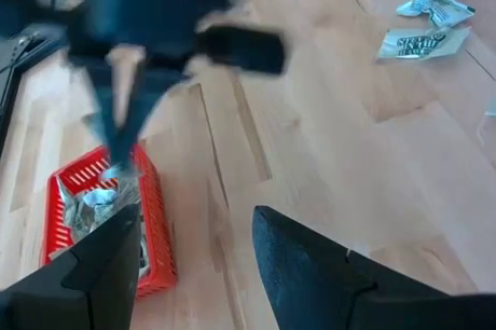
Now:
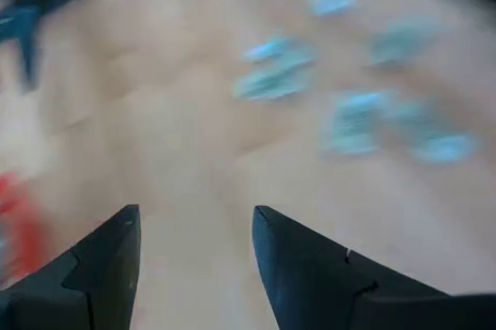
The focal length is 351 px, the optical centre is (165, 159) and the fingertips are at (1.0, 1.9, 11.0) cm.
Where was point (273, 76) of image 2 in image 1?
[425, 34]
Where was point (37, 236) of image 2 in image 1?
[159, 187]
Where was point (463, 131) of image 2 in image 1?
out of view
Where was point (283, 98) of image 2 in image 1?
[435, 60]
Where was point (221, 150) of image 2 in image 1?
[354, 117]
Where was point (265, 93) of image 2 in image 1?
[415, 54]
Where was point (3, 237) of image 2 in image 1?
[128, 187]
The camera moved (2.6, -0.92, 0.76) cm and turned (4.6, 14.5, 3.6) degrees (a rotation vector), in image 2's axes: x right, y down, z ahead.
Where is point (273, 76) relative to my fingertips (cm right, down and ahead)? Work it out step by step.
In image 1: (425, 34)
Lens distortion: small, but the point shifts too little to triangulate reliably
Depth ≈ 32.1 cm
Right of the camera = (x − centre x) × depth / focal length = (273 − 165) × 32.1 / 351 = 9.9 cm
Down from the camera = (y − centre y) × depth / focal length = (76 − 159) × 32.1 / 351 = -7.6 cm
Offset = (right, down, depth) − fingertips = (9.9, -7.6, 32.1) − (1.0, 1.9, 11.0) = (8.9, -9.5, 21.1) cm
Between the fingers? no
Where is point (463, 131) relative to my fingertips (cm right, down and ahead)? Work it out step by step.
In image 1: out of view, so can't triangulate
Depth ≈ 23.7 cm
Right of the camera ≈ 20.4 cm
Down from the camera ≈ -2.0 cm
Offset = (right, down, depth) − fingertips = (20.4, -2.0, 23.7) − (1.0, 1.9, 11.0) = (19.4, -3.9, 12.7) cm
Between the fingers? no
